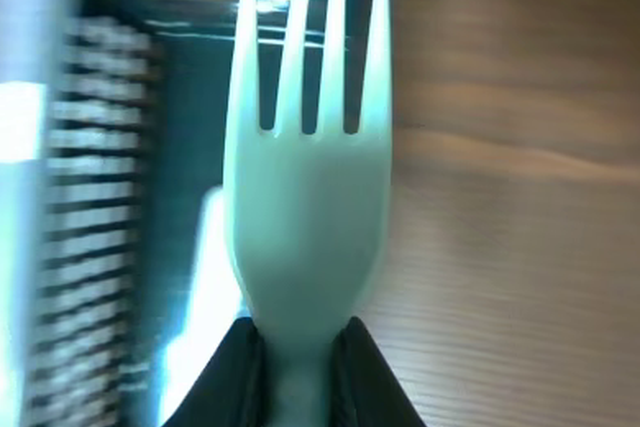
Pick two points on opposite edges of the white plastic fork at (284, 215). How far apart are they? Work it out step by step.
Physical size ≈ 2.6 cm
Edge pixels: (226, 213), (386, 219)
Size in the image = sqrt((386 - 226)^2 + (219 - 213)^2) = 160 px
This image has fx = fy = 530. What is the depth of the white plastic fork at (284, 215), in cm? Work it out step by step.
Distance from the camera = focal length * physical size / size in the image = 530 * 2.6 / 160 = 8.6 cm
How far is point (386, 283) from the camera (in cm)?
27.7
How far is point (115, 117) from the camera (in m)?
0.260
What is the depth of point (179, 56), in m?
0.289
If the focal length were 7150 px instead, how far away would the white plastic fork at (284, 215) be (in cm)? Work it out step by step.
Distance from the camera = focal length * physical size / size in the image = 7150 * 2.6 / 160 = 116.2 cm
